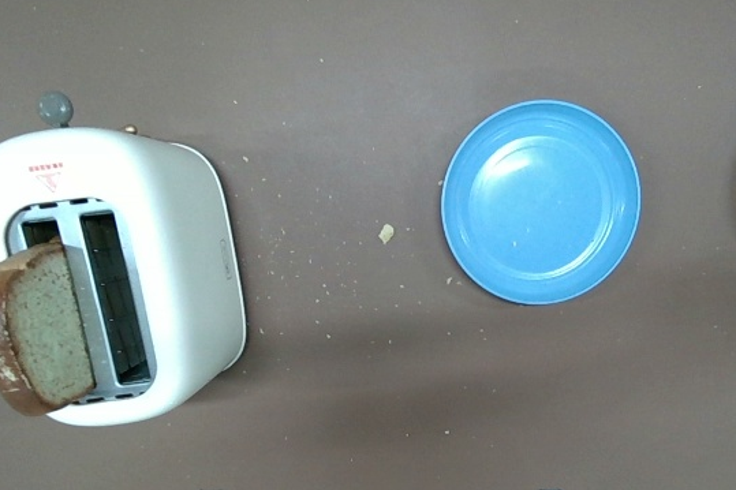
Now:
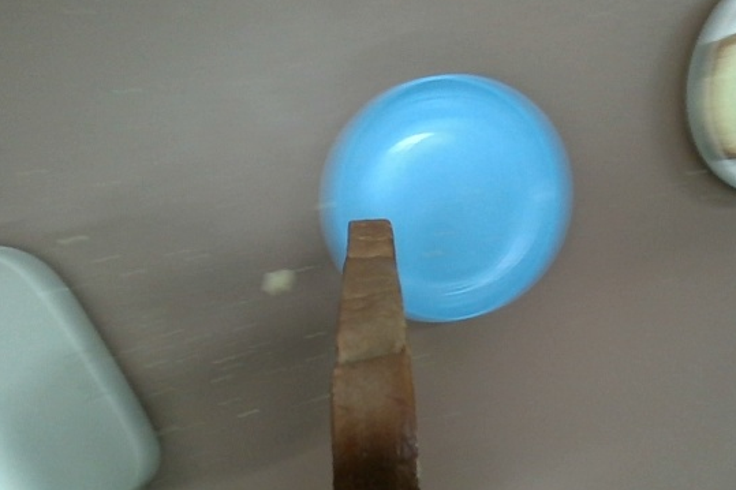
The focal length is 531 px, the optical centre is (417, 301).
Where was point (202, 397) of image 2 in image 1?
[297, 312]
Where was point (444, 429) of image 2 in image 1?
[485, 402]
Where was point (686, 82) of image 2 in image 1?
out of view
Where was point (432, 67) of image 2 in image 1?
[552, 96]
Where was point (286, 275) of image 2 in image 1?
[394, 230]
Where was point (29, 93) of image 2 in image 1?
[252, 46]
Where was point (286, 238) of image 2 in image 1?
[401, 200]
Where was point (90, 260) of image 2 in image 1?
[251, 177]
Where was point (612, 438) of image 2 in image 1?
[633, 461]
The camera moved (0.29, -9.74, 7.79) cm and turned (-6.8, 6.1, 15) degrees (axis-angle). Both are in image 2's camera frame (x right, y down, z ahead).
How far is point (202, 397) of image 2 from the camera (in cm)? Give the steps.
Match in image 1: (297, 312)
Lens distortion: small
Without the rotation = (297, 312) rotated by (6.8, -6.1, -15) degrees = (235, 288)
Shift in y = 288 − 397 = -109 px
Pixels from centre = 288 − 301 = -13 px
Depth = (focal length × move down − pixels from centre × move ahead) ÷ shift = (531 × (-9.74) − (-13) × 7.79) ÷ (-109) = (-5171.94 − (-101.27)) ÷ (-109) = -5070.67 ÷ (-109) = 46.5 cm
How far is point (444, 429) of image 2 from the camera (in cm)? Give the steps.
Match in image 1: (485, 402)
Lens distortion: small
Without the rotation = (485, 402) rotated by (6.8, -6.1, -15) degrees = (443, 325)
Shift in y = 325 − 429 = -104 px
Pixels from centre = 325 − 301 = 24 px
Depth = (focal length × move down − pixels from centre × move ahead) ÷ shift = (531 × (-9.74) − 24 × 7.79) ÷ (-104) = (-5171.94 − 186.96) ÷ (-104) = -5358.9 ÷ (-104) = 51.5 cm
